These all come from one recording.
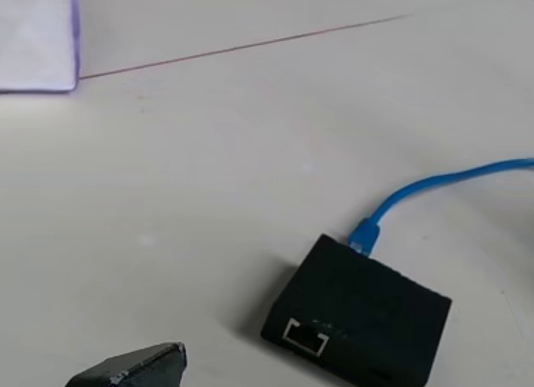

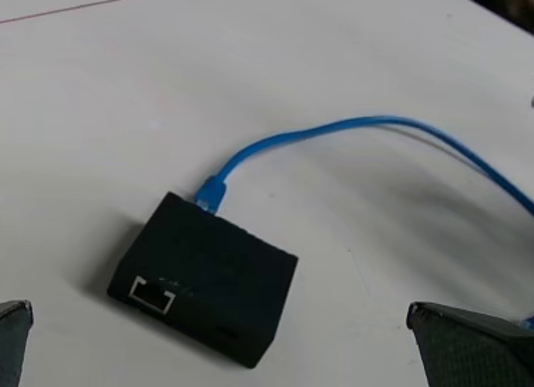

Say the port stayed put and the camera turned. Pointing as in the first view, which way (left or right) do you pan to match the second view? Right
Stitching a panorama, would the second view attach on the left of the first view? No
